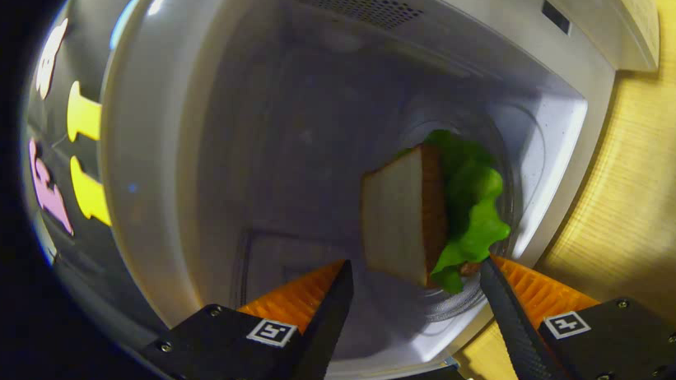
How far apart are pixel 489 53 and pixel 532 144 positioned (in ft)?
0.236

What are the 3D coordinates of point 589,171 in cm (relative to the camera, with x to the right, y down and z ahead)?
(16.5, -0.7, 11.6)

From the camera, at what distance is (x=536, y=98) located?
0.112m

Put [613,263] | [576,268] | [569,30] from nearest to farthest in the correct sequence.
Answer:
1. [569,30]
2. [613,263]
3. [576,268]

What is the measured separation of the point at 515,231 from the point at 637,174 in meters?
0.097

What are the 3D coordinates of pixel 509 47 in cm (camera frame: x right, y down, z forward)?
(6.1, -6.1, 6.9)

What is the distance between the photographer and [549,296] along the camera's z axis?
0.076 meters

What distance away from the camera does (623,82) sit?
0.252ft

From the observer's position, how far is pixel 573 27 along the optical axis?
2.25 inches

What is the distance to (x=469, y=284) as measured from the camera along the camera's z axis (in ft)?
0.535

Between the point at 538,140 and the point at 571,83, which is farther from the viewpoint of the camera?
the point at 538,140

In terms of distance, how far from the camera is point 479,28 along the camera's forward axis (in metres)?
0.065

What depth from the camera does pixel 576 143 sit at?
96 millimetres

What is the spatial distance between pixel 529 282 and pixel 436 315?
124mm

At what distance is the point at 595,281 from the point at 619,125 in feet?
0.418

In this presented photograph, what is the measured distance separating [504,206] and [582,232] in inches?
2.72

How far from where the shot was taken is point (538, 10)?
0.054 meters

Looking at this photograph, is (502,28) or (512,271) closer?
(502,28)

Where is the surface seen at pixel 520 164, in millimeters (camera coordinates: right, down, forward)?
(109, -14, 130)

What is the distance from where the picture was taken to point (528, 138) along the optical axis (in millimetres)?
123

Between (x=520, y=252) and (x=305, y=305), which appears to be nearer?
(x=305, y=305)

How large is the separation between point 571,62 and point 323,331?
170 mm

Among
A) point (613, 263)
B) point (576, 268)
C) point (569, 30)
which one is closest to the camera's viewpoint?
point (569, 30)
